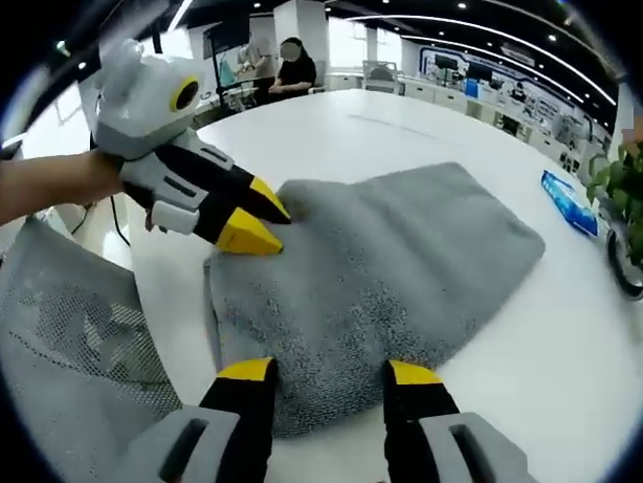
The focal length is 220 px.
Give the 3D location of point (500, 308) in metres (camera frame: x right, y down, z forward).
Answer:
(0.147, 0.052, 0.132)

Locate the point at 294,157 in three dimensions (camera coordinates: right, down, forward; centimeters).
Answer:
(-4.2, -13.3, 33.0)

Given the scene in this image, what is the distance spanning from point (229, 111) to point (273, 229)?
2.098m

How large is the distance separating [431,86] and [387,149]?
249.4 centimetres

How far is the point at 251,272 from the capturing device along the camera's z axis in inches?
5.85

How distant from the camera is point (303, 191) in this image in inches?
7.63

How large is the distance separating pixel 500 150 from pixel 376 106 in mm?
411

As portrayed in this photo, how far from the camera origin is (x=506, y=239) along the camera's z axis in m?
0.166

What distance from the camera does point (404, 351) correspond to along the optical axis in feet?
0.349

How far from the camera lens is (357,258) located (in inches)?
5.95

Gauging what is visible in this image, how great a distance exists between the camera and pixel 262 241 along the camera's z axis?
151 mm

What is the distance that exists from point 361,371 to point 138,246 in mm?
293

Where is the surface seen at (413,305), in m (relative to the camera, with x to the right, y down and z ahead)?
(0.058, 0.040, 0.127)

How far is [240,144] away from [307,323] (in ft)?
1.389

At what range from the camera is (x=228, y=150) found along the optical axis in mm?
397

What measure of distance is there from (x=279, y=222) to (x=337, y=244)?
0.056 metres

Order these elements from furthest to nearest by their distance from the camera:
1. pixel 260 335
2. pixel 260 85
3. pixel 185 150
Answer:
pixel 260 85, pixel 185 150, pixel 260 335

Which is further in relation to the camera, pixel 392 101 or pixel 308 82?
pixel 308 82

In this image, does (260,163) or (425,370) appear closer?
(425,370)

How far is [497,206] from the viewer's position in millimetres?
196

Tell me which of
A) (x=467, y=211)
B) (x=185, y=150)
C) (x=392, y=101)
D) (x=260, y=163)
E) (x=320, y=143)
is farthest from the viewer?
(x=392, y=101)

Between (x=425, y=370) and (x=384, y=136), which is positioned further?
(x=384, y=136)

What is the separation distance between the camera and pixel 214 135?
1.681ft
